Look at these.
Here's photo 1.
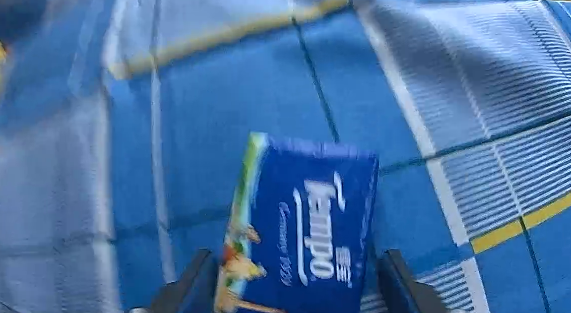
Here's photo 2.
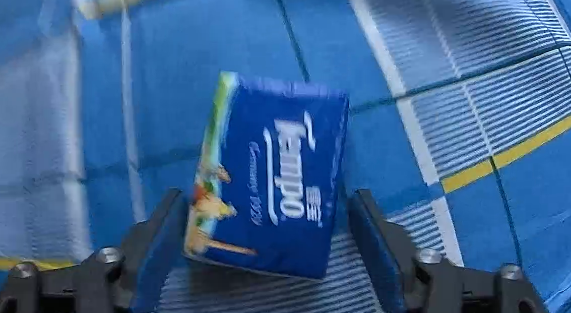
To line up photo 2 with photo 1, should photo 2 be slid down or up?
Down.

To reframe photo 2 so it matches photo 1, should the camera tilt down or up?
Up.

